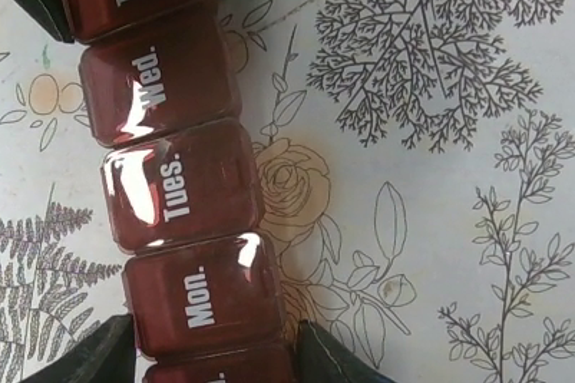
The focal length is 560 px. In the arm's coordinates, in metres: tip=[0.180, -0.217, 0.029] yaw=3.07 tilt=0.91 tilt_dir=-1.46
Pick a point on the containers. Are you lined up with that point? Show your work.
Containers: at (184, 195)
Spot straight below the gripper: (217, 332)
Offset right in the picture ≈ -0.005 m
Offset up in the picture ≈ 0.035 m
Picture right, in the arm's axes = (cos(yaw), sin(yaw)) = (cos(3.07), sin(3.07)) = (-0.997, 0.072)
Picture up, in the arm's axes = (-sin(yaw), cos(yaw)) = (-0.072, -0.997)
Move = offset right × picture right + offset up × picture up = -0.005 × (-0.997, 0.072) + 0.035 × (-0.072, -0.997) = (0.002, -0.035) m
New position = tip + move = (0.180, -0.217) + (0.002, -0.035) = (0.182, -0.252) m
Distance to move = √(0.002² + (-0.035)²) = 0.035 m
Lined up (within 0.02 m)? 0.035 ≥ 0.02, so no
